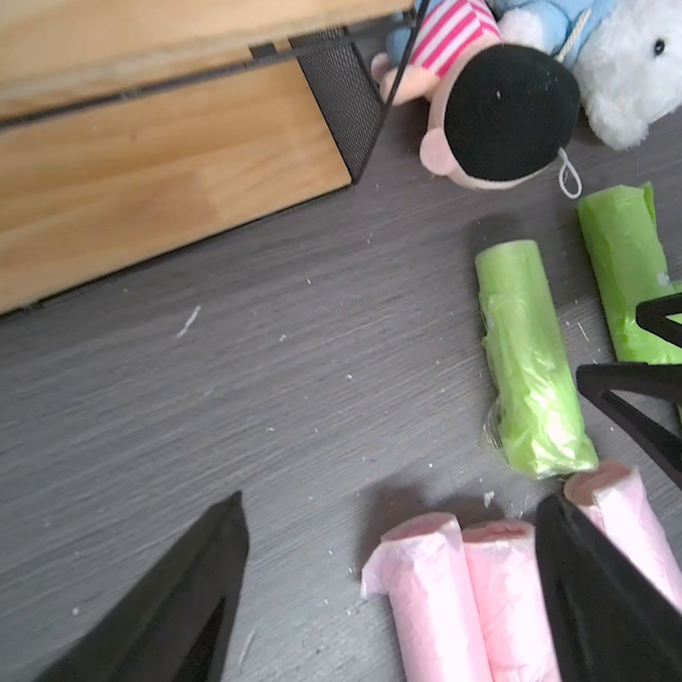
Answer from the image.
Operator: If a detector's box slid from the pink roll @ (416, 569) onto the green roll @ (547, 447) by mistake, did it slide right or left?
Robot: Right.
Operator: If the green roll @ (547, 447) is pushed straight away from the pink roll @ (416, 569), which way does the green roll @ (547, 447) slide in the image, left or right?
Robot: Right.
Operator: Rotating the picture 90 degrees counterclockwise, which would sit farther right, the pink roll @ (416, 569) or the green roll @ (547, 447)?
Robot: The pink roll.
